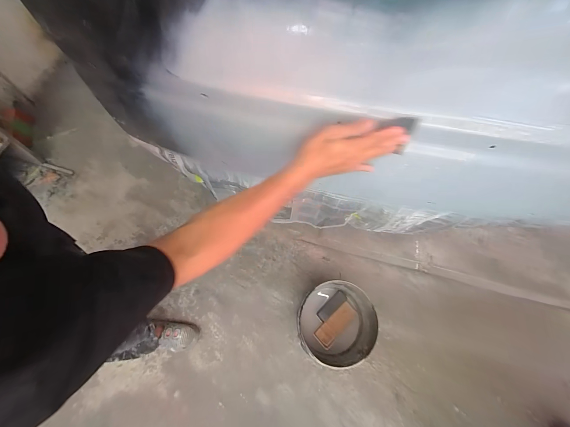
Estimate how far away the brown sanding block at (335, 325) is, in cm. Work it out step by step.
Opposite edges: (352, 306), (319, 343)
Real span ~ 22.8 cm
Apparent span = sqrt((352 - 319)**2 + (343 - 306)**2) = 50 px
Focal length ~ 240 px
Distance = focal length * real span / apparent span = 240 * 22.8 / 50 = 109.4 cm
